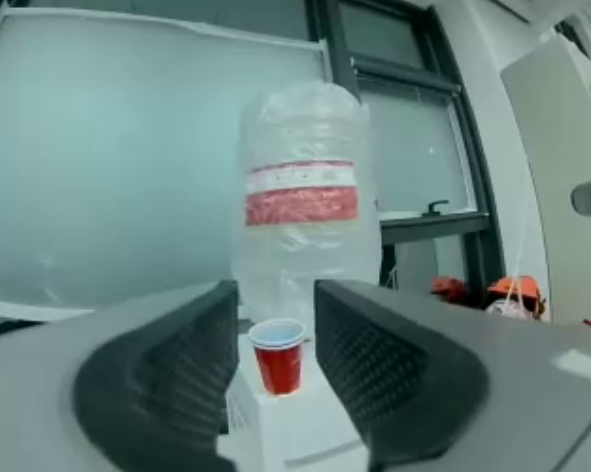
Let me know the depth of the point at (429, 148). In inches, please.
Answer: 58.5 inches
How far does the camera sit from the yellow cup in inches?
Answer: not found
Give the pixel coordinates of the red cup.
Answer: (280, 357)
